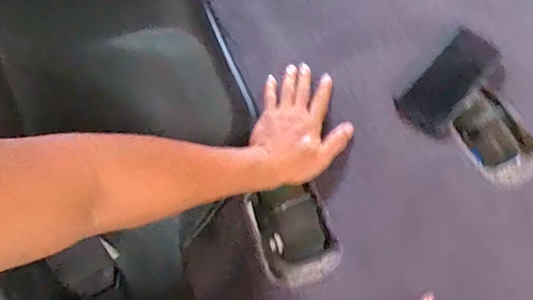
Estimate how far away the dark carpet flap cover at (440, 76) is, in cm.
61.1
